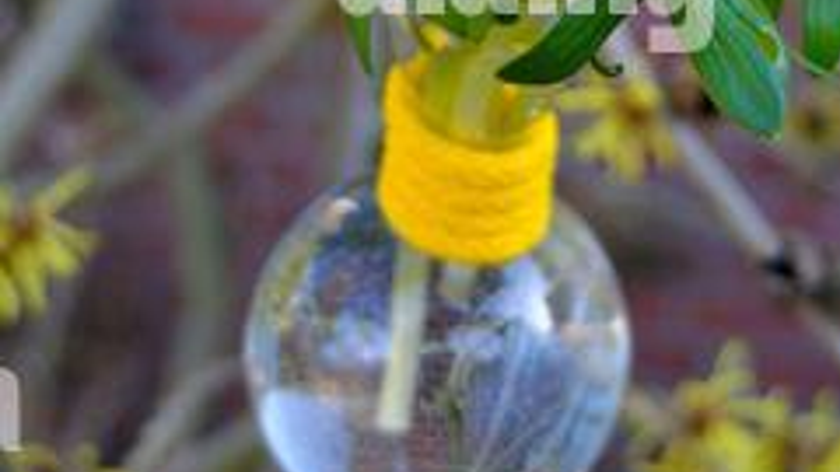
Question: Estimate the camera's range to the round glass bulb vase near 435,372. I need it in cm. Digits only.
Answer: 47.3

Question: How far from the camera would you say the spot at pixel 421,298 is (cm)? Digits only.
Answer: 47.4

Question: Quick one: depth of the spot at pixel 460,85 (cm)? Digits only.
Answer: 44.5

Question: Let me know the depth of the spot at pixel 5,222. I need it in cm. Digits only.
Answer: 56.4

Question: Give the depth of the spot at pixel 435,375 relative to the camera. I need it in cm. Digits only.
Answer: 47.3

